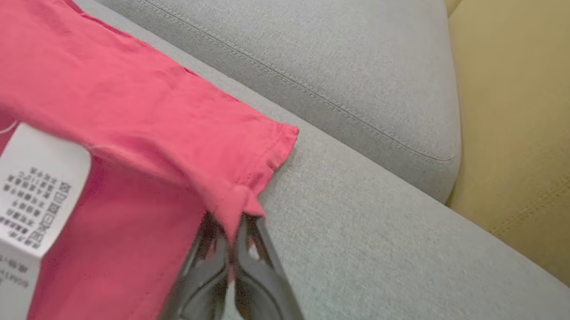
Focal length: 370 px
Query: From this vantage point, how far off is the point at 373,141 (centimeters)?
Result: 46.7
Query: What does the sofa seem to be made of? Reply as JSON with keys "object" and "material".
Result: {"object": "sofa", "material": "woven fabric"}
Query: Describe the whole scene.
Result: A dark gripper is pinching the edge of a pinkish-red piece of clothing. The clothing lies on a grey upholstered seat, with white printed tags showing on the left. A yellow upholstered surface is at the right.
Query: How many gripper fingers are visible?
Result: Two fingers
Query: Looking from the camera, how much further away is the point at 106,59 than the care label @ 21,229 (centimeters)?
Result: 12.8
